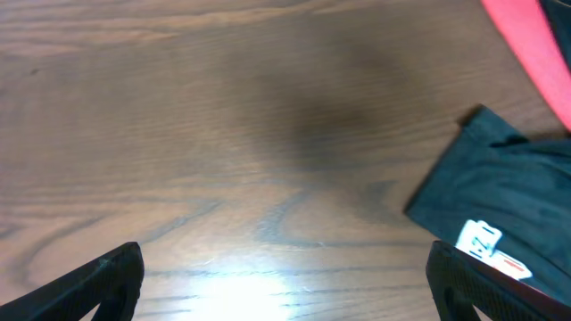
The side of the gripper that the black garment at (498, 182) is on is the right.
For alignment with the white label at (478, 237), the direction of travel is right.
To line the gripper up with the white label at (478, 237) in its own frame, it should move 0.164 meters right and 0.090 meters down.
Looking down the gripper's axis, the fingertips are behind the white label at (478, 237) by 0.122 meters.
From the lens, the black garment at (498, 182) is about 0.251 meters away.
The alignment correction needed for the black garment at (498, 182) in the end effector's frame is 0.188 meters right and 0.052 meters down.
